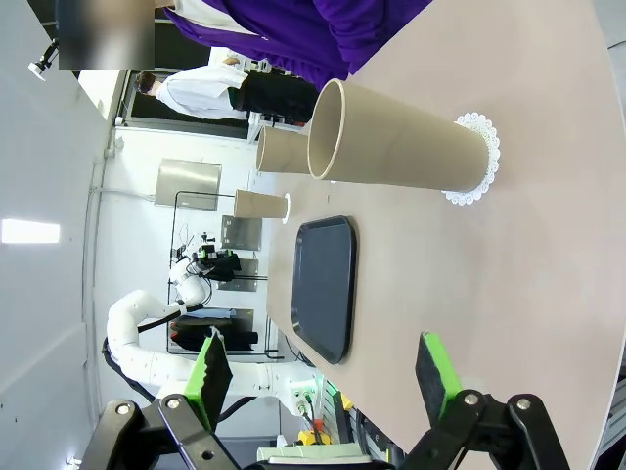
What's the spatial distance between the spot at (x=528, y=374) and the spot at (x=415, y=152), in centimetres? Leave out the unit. 20.4
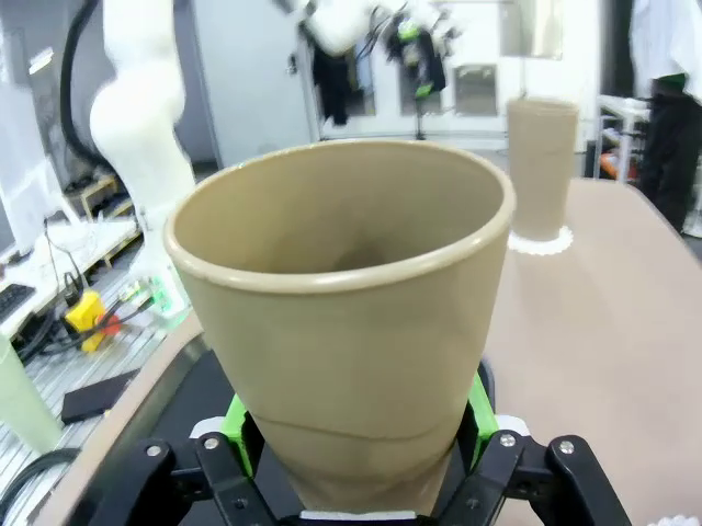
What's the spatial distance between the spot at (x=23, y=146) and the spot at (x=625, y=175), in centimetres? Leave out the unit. 305.3
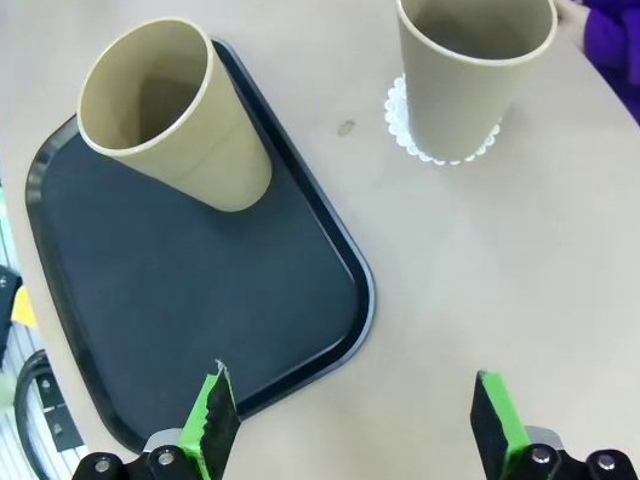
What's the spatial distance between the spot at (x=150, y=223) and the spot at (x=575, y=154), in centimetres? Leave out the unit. 36.9
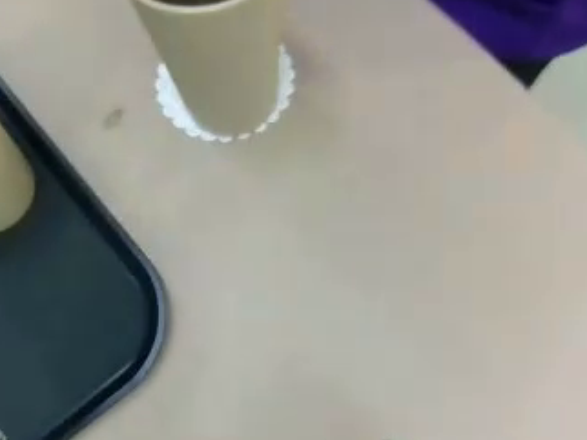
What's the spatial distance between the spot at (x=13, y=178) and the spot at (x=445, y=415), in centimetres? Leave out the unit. 30.9
